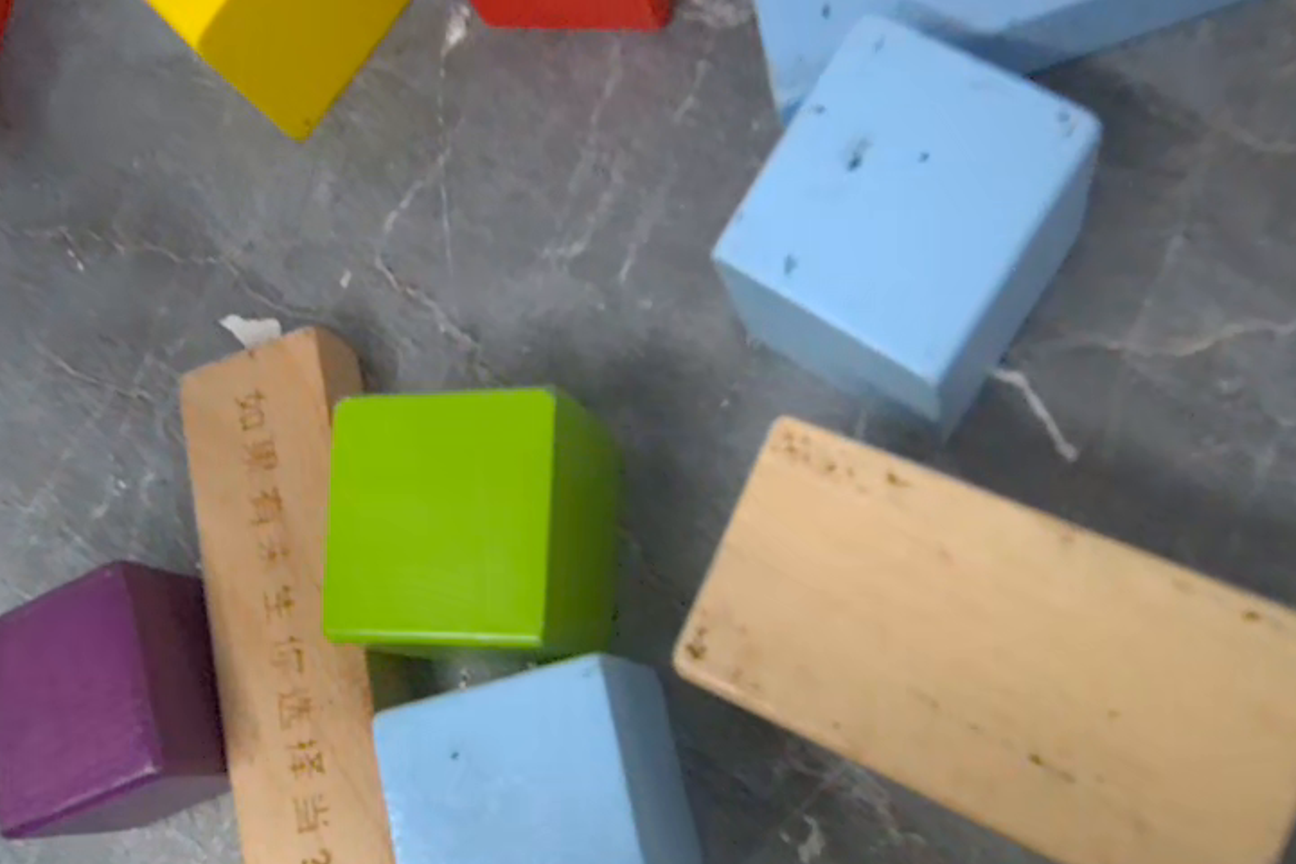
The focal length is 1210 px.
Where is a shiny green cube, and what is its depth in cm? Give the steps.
Position in the image: (466, 476)
Opposite edges: (469, 649), (475, 392)
Span in pixels = √((475 − 469)² + (649 − 392)²) = 257 px
Real span ≈ 2.9 cm
Depth = focal length × real span / span in pixels = 1210 × 2.9 / 257 = 13.7 cm
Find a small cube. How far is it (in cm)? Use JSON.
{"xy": [538, 805], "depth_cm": 13.8}
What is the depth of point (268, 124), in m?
0.198
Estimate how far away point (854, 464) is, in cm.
12.9
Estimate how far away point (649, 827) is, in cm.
13.8
